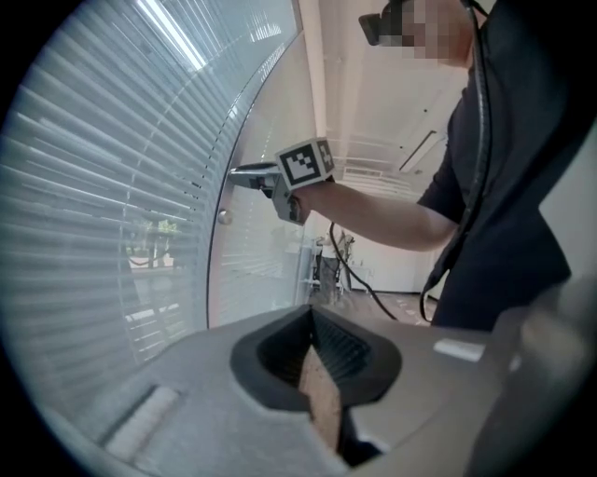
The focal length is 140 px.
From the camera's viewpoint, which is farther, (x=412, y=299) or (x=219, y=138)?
(x=412, y=299)

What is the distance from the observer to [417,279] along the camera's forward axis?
3175 millimetres

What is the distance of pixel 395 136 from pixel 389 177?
3.738 ft

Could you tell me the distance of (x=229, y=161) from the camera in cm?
27.8

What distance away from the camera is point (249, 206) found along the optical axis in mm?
411

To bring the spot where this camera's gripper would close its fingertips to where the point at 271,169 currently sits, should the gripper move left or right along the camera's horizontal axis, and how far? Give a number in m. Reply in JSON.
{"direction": "left", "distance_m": 0.061}

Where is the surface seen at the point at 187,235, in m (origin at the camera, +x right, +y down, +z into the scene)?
(-0.206, -0.003, 0.213)

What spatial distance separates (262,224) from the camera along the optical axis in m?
0.515

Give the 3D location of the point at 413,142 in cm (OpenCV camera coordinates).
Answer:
(226.1, -191.6, 206.4)

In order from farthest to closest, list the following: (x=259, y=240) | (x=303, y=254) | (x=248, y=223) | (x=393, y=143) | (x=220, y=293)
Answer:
(x=393, y=143), (x=303, y=254), (x=259, y=240), (x=248, y=223), (x=220, y=293)

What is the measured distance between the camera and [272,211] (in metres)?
0.598

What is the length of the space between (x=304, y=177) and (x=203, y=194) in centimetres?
19.8

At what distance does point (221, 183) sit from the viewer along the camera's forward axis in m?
0.274

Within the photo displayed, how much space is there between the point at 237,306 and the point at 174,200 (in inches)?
13.28

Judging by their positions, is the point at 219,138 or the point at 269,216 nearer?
the point at 219,138

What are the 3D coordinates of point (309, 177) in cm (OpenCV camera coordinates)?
(1.2, -9.3, 21.1)

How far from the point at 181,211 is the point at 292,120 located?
0.758m

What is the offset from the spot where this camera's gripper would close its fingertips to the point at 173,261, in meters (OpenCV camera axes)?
(-0.224, -0.012, 0.080)

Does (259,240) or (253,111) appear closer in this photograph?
(253,111)

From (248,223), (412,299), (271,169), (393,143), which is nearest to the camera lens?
(271,169)

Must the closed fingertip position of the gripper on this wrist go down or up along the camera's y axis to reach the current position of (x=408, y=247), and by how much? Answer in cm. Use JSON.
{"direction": "up", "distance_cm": 3.2}

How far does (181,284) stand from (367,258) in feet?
11.570

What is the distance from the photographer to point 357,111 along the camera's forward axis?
1.855m

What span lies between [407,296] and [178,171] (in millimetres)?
4465

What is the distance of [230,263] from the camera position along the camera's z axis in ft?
1.128

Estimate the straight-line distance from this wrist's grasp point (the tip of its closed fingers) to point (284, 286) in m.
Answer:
0.868

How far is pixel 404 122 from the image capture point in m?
1.753
